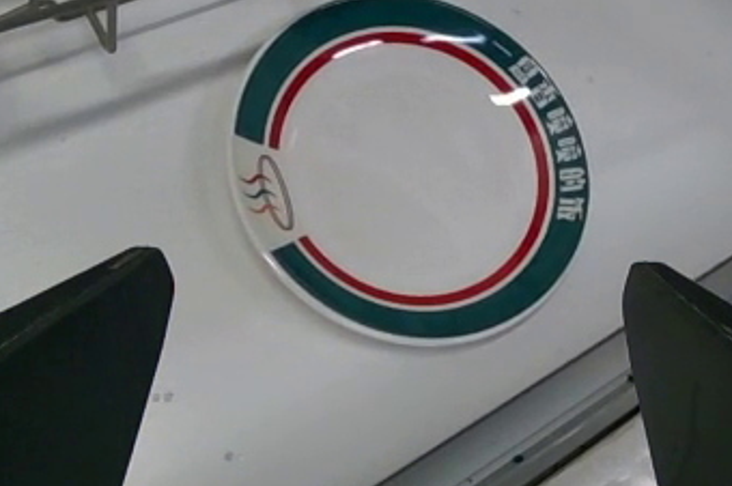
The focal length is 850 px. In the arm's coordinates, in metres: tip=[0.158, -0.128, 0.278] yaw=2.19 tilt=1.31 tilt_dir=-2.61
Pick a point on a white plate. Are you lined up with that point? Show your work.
White plate: at (410, 170)
Where the gripper would land if lowered straight down: (223, 440)
Error right in the picture: about 0.084 m
Error up in the picture: about 0.142 m
Picture right, in the arm's axes = (cos(yaw), sin(yaw)) = (cos(2.19), sin(2.19)) = (-0.580, 0.814)
Picture up, in the arm's axes = (-sin(yaw), cos(yaw)) = (-0.814, -0.580)
Move = error right * picture right + error up * picture up = 0.084 * (-0.580, 0.814) + 0.142 * (-0.814, -0.580) = (-0.164, -0.014) m
New position = tip + move = (0.158, -0.128) + (-0.164, -0.014) = (-0.006, -0.142) m
Distance to move = sqrt((-0.164)^2 + (-0.014)^2) = 0.165 m
Lined up (within 0.02 m)? 0.165 >= 0.02, so no
